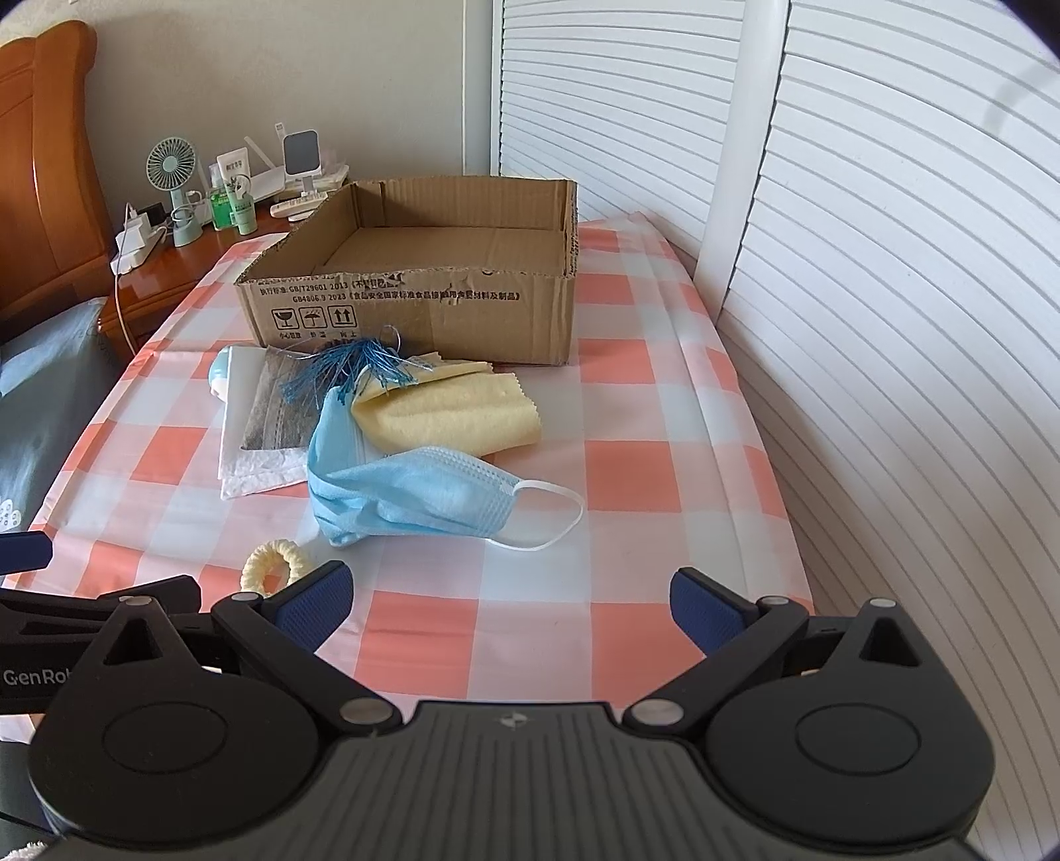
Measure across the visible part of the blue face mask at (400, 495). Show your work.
True size ≈ 12.7 cm
Edge pixels: (308, 455), (526, 550)
Size in pixels = sqrt((526 - 308)^2 + (550 - 455)^2) = 238 px
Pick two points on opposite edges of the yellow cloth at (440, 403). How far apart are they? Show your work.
True size ≈ 10.6 cm
Edge pixels: (354, 401), (535, 407)
Size in pixels = sqrt((535 - 354)^2 + (407 - 401)^2) = 181 px
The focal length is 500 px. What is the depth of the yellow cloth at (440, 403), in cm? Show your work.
Distance from the camera = focal length * true size / size in pixels = 500 * 10.6 / 181 = 29.3 cm
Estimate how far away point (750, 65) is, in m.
0.297
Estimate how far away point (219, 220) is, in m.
0.711
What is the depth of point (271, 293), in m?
0.319
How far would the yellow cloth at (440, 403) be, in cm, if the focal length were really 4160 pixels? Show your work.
Distance from the camera = focal length * true size / size in pixels = 4160 * 10.6 / 181 = 243.6 cm
